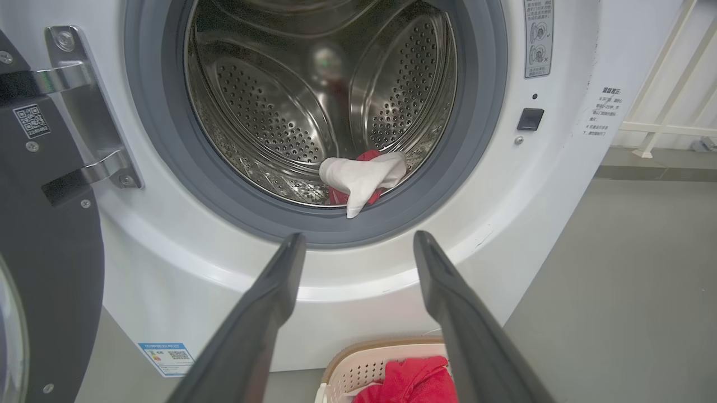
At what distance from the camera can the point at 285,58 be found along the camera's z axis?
519 mm

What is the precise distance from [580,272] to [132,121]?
3.250ft

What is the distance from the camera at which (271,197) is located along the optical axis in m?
0.36

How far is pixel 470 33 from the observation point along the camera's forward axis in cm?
23.3

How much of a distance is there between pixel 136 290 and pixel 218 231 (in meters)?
0.14

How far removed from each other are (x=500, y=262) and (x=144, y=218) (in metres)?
0.44

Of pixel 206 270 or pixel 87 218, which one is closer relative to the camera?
pixel 87 218

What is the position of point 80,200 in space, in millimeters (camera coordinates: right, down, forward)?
(-231, 3, 216)

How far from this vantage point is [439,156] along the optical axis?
331mm

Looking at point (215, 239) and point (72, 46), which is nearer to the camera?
point (72, 46)

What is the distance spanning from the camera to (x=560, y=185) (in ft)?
1.00

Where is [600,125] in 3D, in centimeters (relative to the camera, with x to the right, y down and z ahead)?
(24.7, -7.3, 26.7)

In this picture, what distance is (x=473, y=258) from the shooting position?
35.9cm

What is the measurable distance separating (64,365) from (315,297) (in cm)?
25.1

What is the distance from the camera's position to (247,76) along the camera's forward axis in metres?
0.51

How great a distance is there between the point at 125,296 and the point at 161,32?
32.7cm

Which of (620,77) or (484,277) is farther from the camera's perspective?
(484,277)

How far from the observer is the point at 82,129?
0.703 ft

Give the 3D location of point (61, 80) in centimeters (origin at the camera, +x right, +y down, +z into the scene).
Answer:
(-22.5, -8.9, 19.2)

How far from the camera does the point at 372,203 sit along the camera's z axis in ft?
1.25

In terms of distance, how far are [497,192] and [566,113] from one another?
0.349 feet
